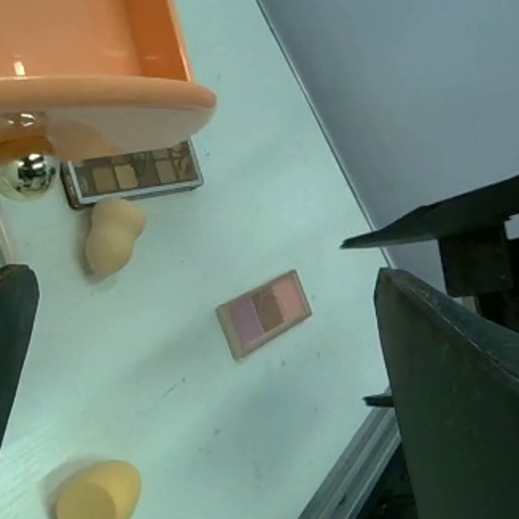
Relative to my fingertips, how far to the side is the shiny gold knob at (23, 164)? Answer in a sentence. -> To be in line with the shiny gold knob at (23, 164), the fingertips should slide 60mm left.
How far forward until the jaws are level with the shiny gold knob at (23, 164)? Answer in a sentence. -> Depth-wise, along the approach, the shiny gold knob at (23, 164) lies in front of the fingers by 56mm.
